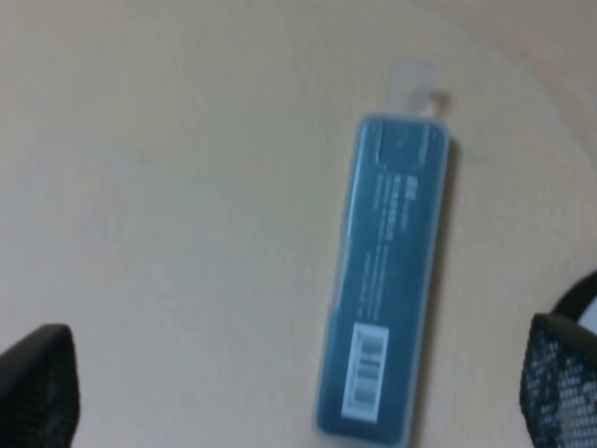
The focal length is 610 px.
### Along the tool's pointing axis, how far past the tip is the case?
about 7.7 centimetres

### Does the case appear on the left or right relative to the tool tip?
right

